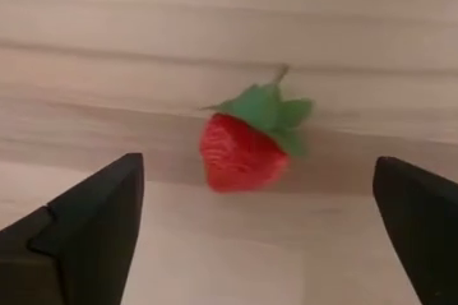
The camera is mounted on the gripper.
1. Exercise: find the lateral displacement from the fingertips to the toy strawberry at <245, 143>. Use cm.
0.1 cm left
2. find the forward offset of the toy strawberry at <245, 143> from the fingertips along the tool axis
Use cm.
3.1 cm
